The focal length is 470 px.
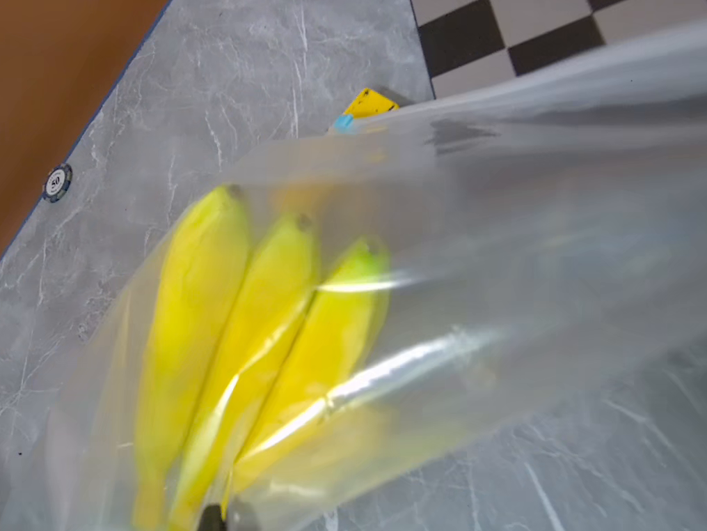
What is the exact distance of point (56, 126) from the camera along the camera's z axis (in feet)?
1.439

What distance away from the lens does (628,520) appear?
0.737ft

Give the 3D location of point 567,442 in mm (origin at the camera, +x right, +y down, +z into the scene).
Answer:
(88, 73, 238)

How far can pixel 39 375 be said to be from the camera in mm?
341

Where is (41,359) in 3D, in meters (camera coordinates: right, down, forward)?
(-0.265, 0.075, 0.347)

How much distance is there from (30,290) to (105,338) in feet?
0.397

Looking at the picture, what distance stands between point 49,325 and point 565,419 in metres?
0.371

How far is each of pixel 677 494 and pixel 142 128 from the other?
410 mm

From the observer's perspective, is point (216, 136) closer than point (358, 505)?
No

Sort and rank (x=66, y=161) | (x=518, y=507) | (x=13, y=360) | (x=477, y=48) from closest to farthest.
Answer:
(x=518, y=507) → (x=477, y=48) → (x=13, y=360) → (x=66, y=161)

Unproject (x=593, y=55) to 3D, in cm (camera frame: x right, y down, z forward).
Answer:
(10.4, -9.0, 25.1)

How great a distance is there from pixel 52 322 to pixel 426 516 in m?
0.319

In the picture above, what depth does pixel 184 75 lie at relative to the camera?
0.398m

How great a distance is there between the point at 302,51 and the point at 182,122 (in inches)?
4.47

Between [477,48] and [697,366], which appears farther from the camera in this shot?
[477,48]

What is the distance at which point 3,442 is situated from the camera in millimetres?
331

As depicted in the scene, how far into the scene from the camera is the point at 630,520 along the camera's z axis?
22.4 cm

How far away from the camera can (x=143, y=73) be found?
420 mm

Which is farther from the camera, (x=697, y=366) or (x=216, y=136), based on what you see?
(x=216, y=136)

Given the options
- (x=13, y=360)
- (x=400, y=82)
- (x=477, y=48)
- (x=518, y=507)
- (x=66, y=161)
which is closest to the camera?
(x=518, y=507)

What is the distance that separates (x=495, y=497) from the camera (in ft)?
0.779

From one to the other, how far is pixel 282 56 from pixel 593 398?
28.9cm

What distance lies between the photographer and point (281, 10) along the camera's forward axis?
1.255ft
